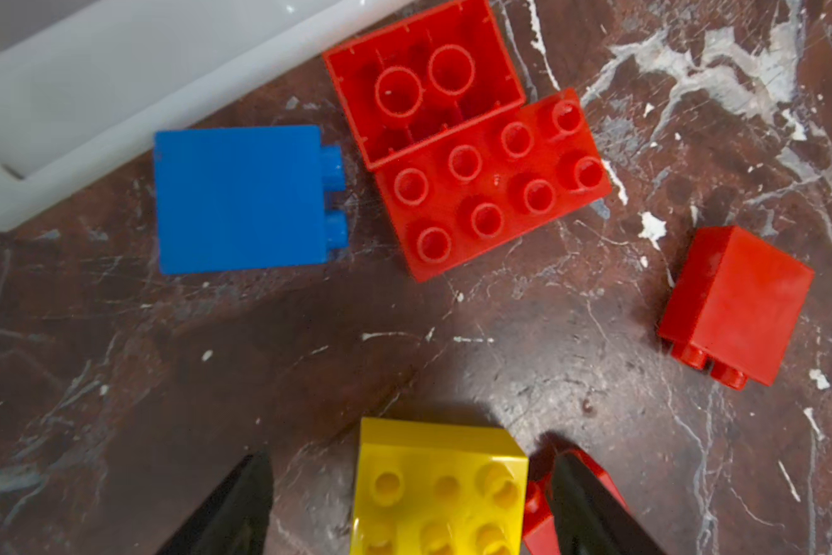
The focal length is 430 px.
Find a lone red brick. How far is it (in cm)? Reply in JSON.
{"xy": [734, 299], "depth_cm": 13.3}
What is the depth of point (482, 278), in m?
0.14
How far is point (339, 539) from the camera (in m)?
0.13
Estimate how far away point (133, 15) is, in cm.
8.8
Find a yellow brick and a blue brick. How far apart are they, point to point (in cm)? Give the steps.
Yellow brick: at (437, 498), depth: about 11.8 cm
Blue brick: at (241, 198), depth: about 10.2 cm
Offset in the image plane: about 9.1 cm
Depth offset = 11.8 - 10.2 = 1.6 cm
Distance = sqrt(offset in the image plane^2 + depth offset^2) = sqrt(9.1^2 + 1.6^2) = 9.2 cm
